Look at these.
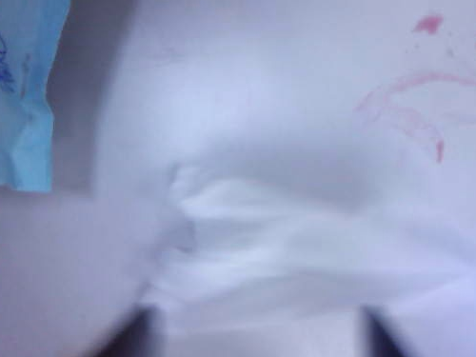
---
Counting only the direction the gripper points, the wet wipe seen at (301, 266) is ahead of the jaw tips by 11.6 cm.
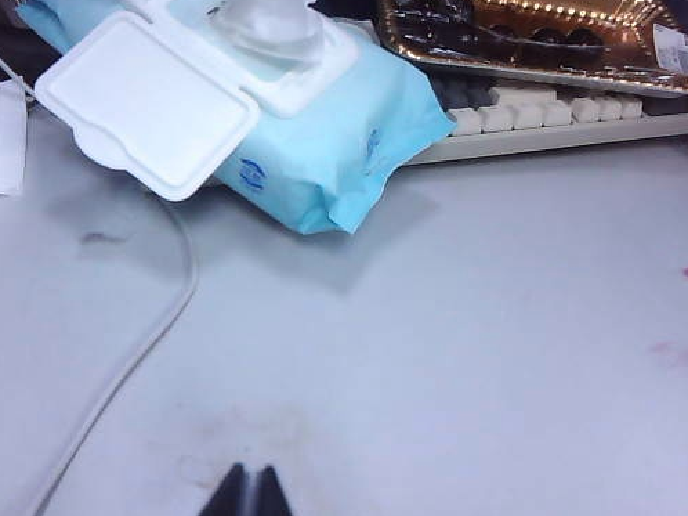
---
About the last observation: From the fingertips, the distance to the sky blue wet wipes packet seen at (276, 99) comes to 24.0 cm.
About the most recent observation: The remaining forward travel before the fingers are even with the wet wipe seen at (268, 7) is 29.4 cm.
